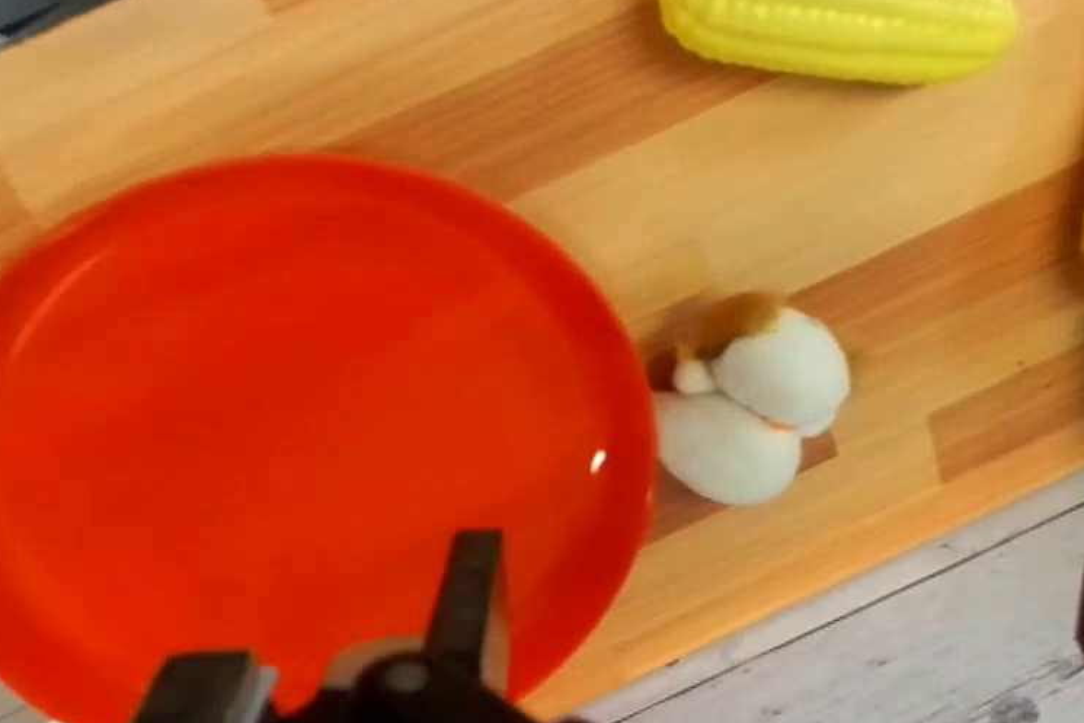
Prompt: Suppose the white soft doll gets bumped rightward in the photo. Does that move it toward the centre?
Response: No

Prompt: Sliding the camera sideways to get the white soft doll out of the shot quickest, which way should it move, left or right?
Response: Left

